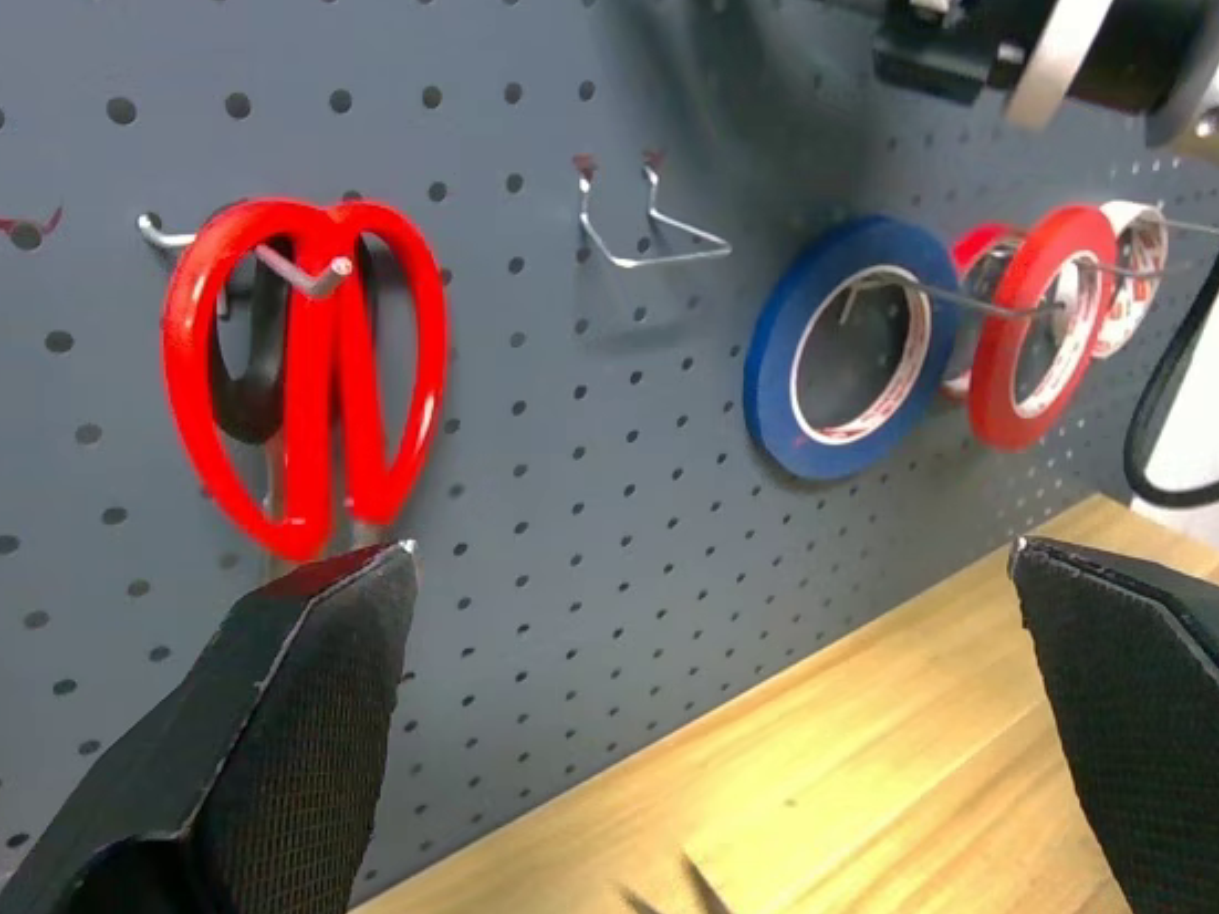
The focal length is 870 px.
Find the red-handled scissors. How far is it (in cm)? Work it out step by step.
Pixel: (330, 333)
Opposite edges: (167, 380), (443, 380)
Apparent span = 443 - 167 = 276 px
Actual span ≈ 7.1 cm
Distance = focal length * actual span / apparent span = 870 * 7.1 / 276 = 22.4 cm
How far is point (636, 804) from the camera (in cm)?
40.7
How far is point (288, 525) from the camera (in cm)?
22.5
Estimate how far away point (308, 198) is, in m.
0.219
